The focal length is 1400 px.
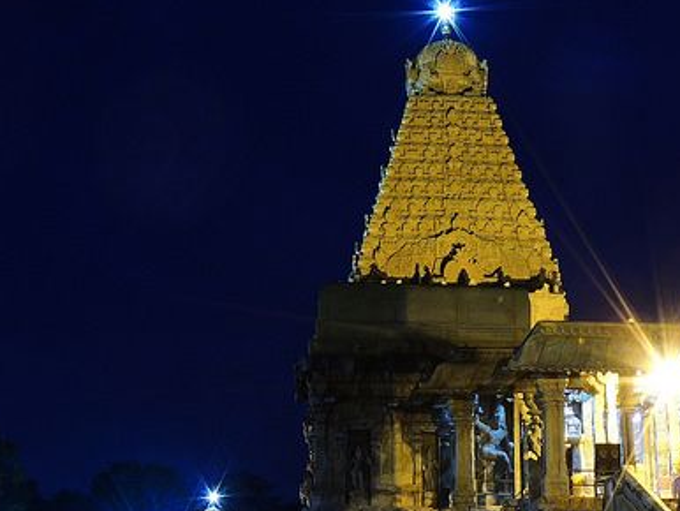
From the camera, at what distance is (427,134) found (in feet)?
156

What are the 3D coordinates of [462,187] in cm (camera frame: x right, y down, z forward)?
(403, -223, 4597)

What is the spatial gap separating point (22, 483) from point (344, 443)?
159ft

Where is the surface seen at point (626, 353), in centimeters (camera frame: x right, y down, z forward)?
(579, 198, 2813)

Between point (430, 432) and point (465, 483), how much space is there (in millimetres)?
5409

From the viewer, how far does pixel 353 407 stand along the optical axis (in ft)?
120

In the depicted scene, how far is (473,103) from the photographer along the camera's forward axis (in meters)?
48.8

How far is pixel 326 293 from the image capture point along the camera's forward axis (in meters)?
36.7

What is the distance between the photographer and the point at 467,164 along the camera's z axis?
4673 cm

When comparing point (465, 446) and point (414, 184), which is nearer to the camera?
point (465, 446)

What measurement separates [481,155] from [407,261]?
5227mm

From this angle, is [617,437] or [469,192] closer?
[617,437]

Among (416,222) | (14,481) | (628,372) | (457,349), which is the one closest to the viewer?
(628,372)

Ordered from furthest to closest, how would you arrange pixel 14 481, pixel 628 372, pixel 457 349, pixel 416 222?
1. pixel 14 481
2. pixel 416 222
3. pixel 457 349
4. pixel 628 372

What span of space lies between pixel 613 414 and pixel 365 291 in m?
7.18

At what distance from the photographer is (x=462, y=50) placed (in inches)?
1983

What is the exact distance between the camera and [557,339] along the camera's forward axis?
28085 mm

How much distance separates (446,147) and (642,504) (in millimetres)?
24695

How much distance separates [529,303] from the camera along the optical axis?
119 ft

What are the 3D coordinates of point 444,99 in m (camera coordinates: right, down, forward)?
(3.65, -5.44, 48.73)

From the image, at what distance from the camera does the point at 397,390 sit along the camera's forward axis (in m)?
36.0

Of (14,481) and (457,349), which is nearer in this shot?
(457,349)

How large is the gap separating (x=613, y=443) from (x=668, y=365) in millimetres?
6171
